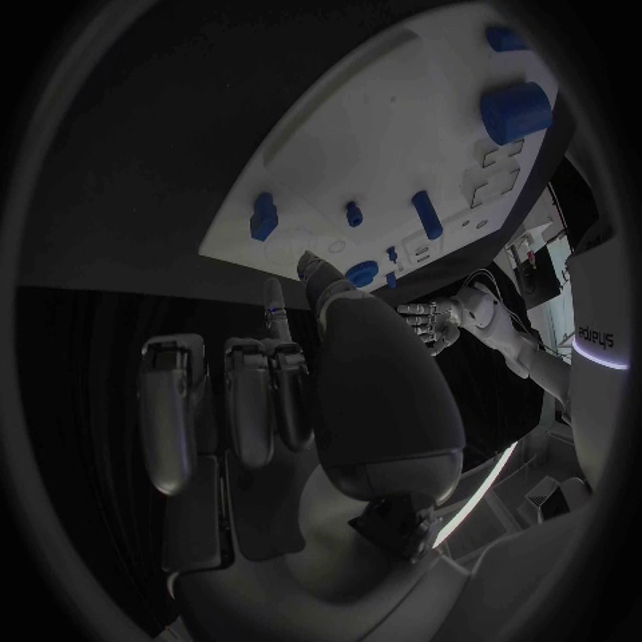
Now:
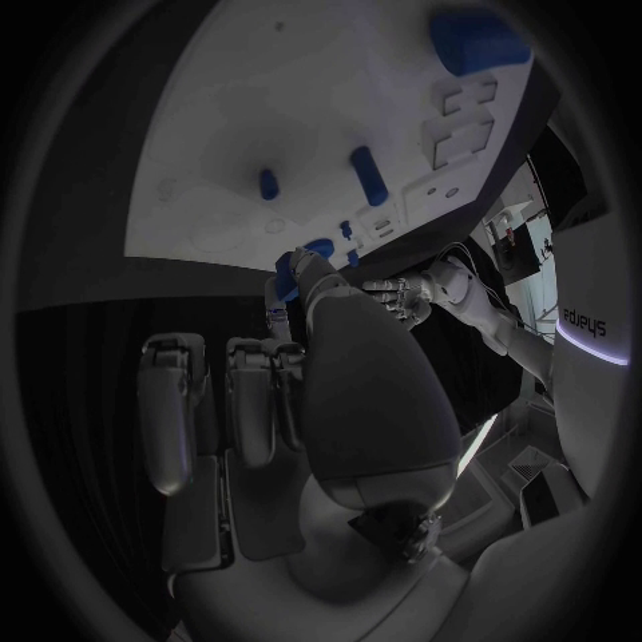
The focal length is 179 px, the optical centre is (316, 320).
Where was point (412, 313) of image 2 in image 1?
[442, 336]
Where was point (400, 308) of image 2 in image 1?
[431, 331]
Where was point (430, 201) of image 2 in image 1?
[463, 231]
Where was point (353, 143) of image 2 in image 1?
[416, 188]
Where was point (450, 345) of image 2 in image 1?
[473, 370]
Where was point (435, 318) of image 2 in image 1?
[460, 342]
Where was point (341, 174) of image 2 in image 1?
[402, 210]
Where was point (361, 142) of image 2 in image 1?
[422, 187]
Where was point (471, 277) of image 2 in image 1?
[496, 302]
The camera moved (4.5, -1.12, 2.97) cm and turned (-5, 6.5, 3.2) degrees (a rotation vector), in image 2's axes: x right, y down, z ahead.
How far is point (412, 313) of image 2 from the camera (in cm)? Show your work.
Match in image 1: (442, 336)
Lens distortion: too large to triangulate
Depth by eye: about 38.6 cm
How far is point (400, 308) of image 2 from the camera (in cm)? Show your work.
Match in image 1: (431, 331)
Lens distortion: too large to triangulate
Depth by eye: about 39.6 cm
